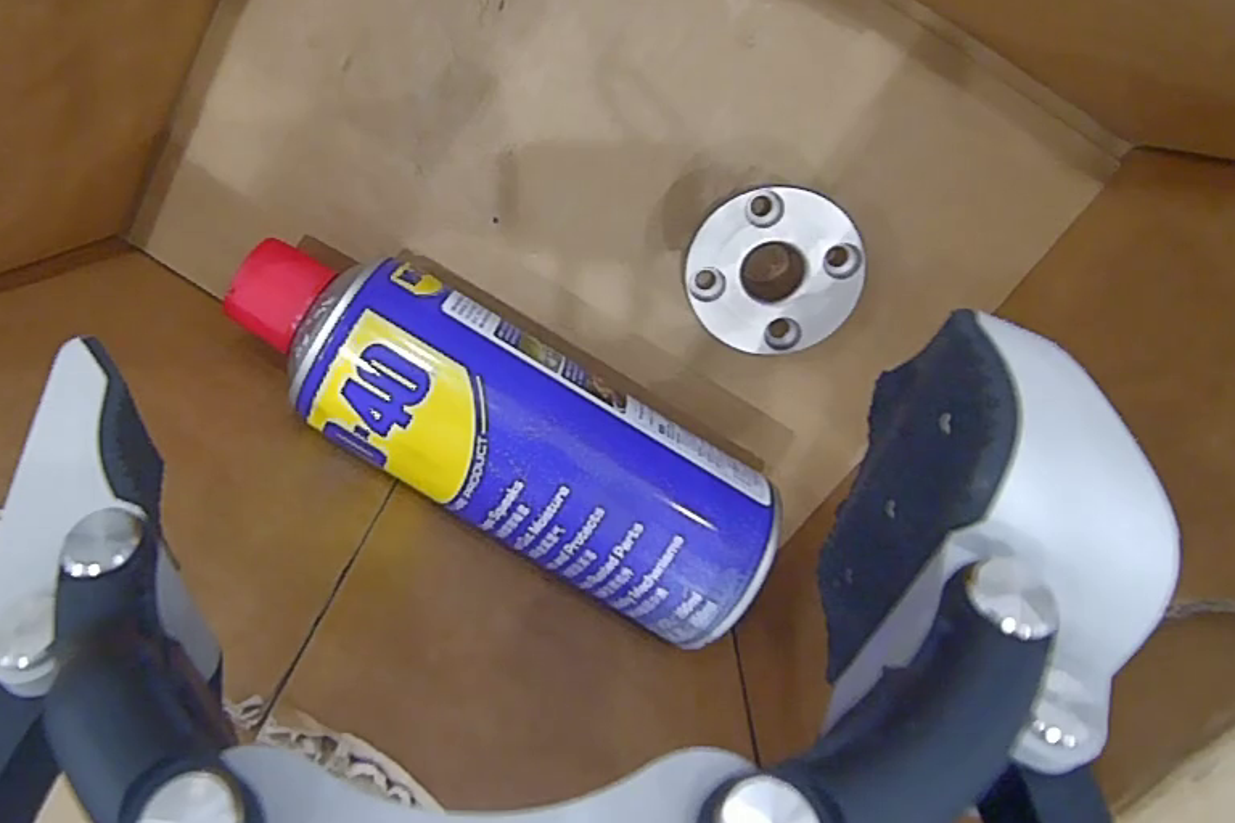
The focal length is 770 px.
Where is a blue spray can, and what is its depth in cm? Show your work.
Position in the image: (508, 468)
Edges: (239, 271), (760, 585)
Size in pixels = sqrt((760 - 239)^2 + (585 - 271)^2) = 608 px
Actual size ≈ 19.3 cm
Distance = focal length * actual size / size in pixels = 770 * 19.3 / 608 = 24.4 cm
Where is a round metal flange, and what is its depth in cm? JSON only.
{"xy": [774, 272], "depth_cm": 24.7}
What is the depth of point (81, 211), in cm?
26.6
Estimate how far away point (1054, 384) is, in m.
0.09
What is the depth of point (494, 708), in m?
0.20
